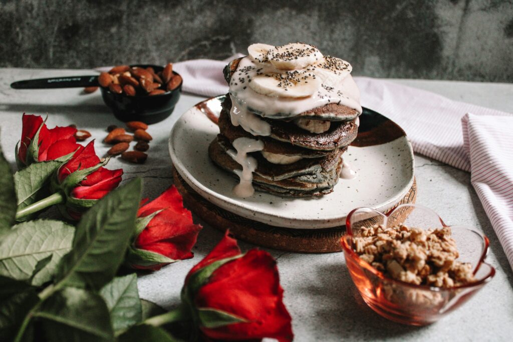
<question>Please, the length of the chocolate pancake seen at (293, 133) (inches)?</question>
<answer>It comes to about 4.7 in.</answer>
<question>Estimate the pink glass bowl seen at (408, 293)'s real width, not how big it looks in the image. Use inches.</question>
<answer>Roughly 4.4 in.</answer>
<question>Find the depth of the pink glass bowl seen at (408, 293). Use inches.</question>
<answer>Around 20.1 in.</answer>
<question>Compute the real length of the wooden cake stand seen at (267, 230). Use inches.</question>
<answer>Around 7.4 in long.</answer>
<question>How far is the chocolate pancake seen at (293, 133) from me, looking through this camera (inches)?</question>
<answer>Somewhere near 24.4 in.</answer>
